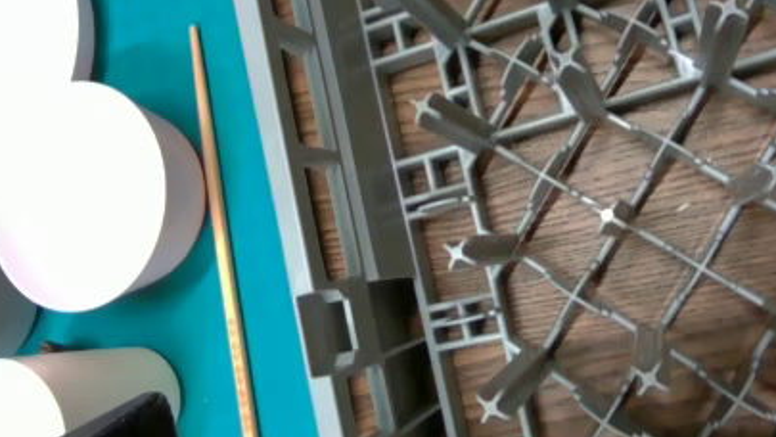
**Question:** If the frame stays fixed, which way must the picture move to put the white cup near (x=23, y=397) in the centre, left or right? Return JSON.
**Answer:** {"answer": "right"}

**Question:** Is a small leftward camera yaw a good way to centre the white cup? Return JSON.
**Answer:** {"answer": "yes"}

